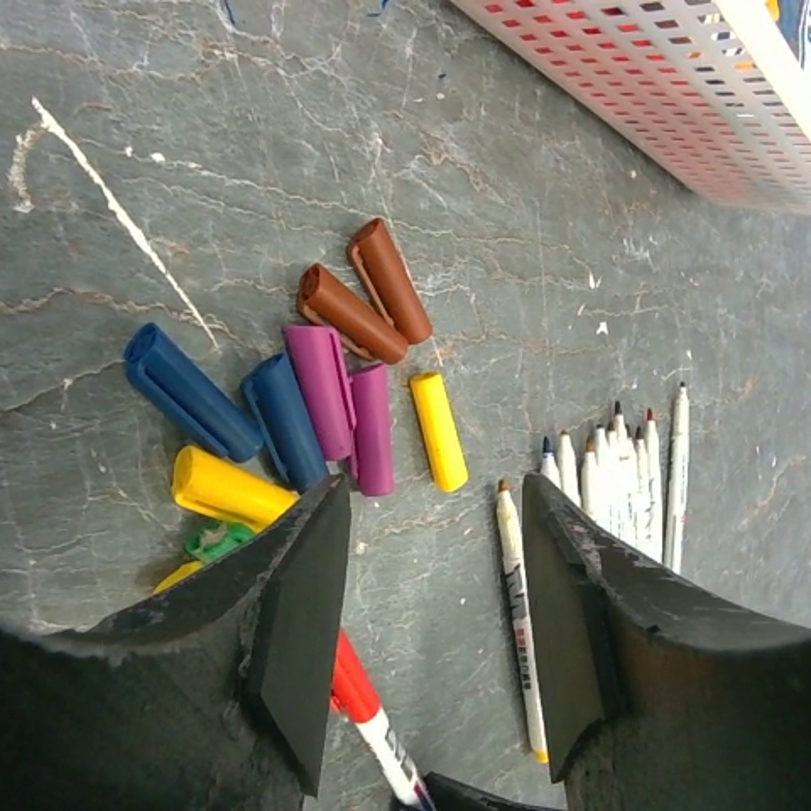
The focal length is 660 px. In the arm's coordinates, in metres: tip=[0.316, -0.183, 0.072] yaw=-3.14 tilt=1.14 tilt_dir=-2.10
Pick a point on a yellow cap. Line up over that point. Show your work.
Yellow cap: at (428, 387)
Spot straight below the gripper: (285, 474)
Gap right in the picture ≈ 0.054 m
Gap up in the picture ≈ 0.026 m
Picture right, in the arm's axes = (cos(yaw), sin(yaw)) = (cos(-3.14), sin(-3.14)) = (-1.000, -0.002)
Picture up, in the arm's axes = (-sin(yaw), cos(yaw)) = (0.002, -1.000)
Move = gap right · picture right + gap up · picture up = 0.054 · (-1.000, -0.002) + 0.026 · (0.002, -1.000) = (-0.054, -0.026) m
New position = tip + move = (0.316, -0.183) + (-0.054, -0.026) = (0.262, -0.209) m
Distance to move = √((-0.054)² + (-0.026)²) = 0.060 m
Lined up already (within 0.02 m)? 0.060 ≥ 0.02, so no
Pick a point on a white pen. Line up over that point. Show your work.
White pen: at (507, 514)
Spot straight below the gripper: (285, 474)
Gap right in the picture ≈ 0.104 m
Gap up in the picture ≈ -0.023 m
Picture right, in the arm's axes = (cos(yaw), sin(yaw)) = (cos(-3.14), sin(-3.14)) = (-1.000, -0.002)
Picture up, in the arm's axes = (-sin(yaw), cos(yaw)) = (0.002, -1.000)
Move = gap right · picture right + gap up · picture up = 0.104 · (-1.000, -0.002) + (-0.023) · (0.002, -1.000) = (-0.104, 0.023) m
New position = tip + move = (0.316, -0.183) + (-0.104, 0.023) = (0.212, -0.160) m
Distance to move = √((-0.104)² + 0.023²) = 0.107 m
Lined up already (within 0.02 m)? 0.107 ≥ 0.02, so no
